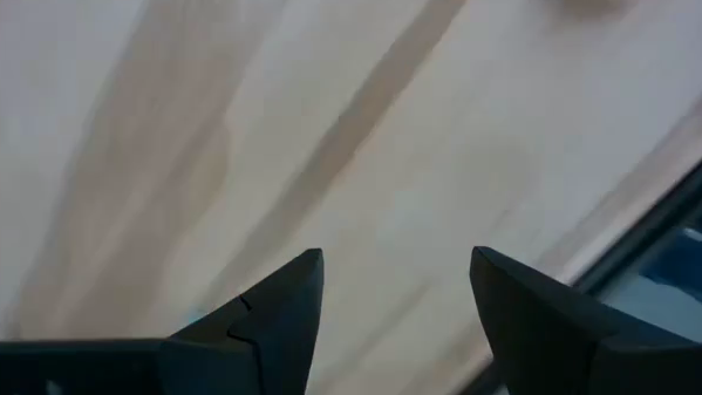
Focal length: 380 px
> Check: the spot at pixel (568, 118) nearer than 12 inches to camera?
yes
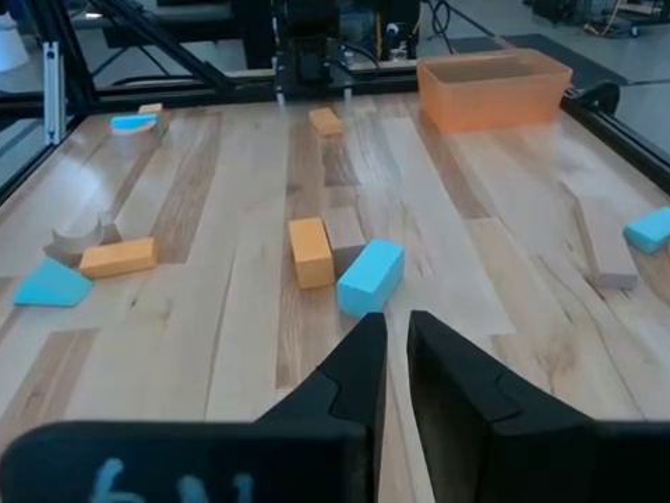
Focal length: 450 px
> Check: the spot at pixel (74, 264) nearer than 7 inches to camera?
no
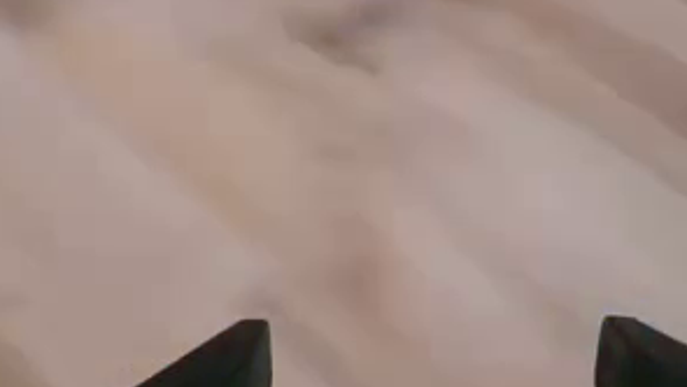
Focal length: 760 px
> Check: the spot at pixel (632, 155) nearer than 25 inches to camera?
yes
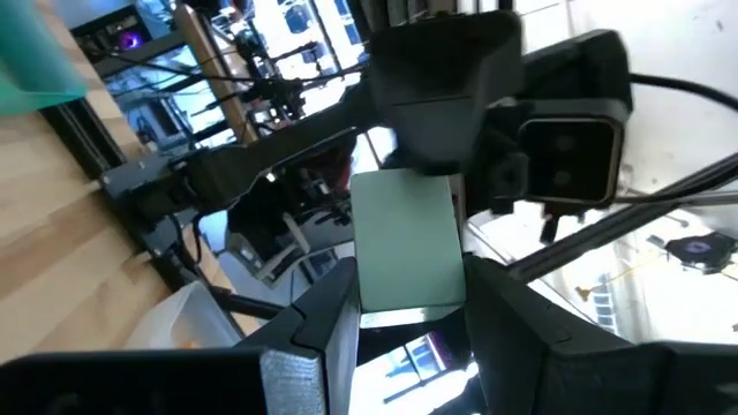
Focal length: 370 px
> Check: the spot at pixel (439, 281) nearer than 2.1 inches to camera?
no
